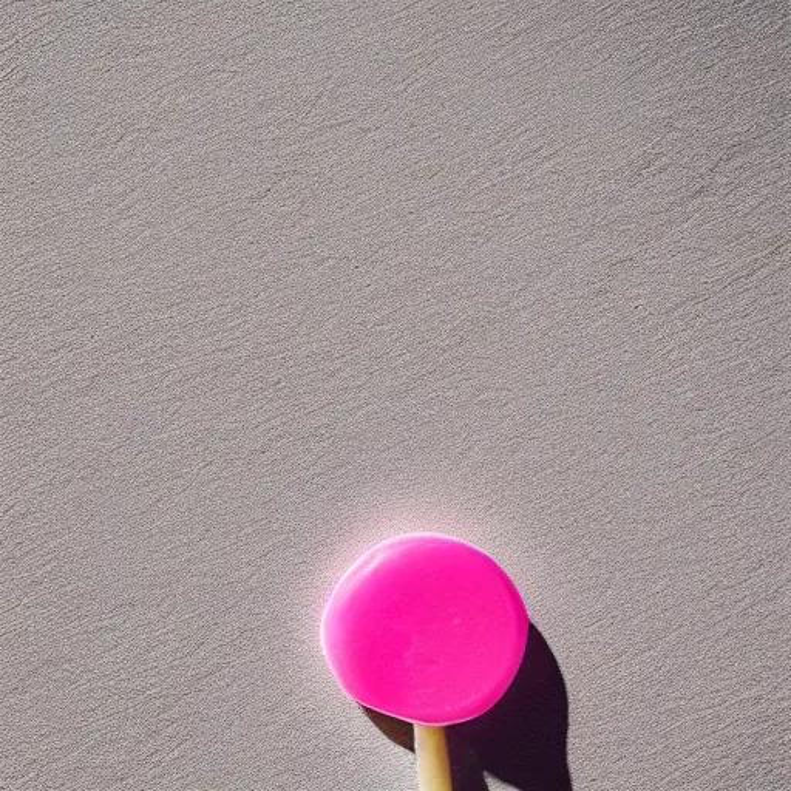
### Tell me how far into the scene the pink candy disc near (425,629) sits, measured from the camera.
about 29.1 cm

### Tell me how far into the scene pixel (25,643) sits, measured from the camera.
about 31.4 cm

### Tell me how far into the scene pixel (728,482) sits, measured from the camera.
about 32.2 cm

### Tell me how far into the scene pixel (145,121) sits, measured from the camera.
about 32.5 cm

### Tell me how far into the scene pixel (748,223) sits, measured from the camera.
about 32.6 cm

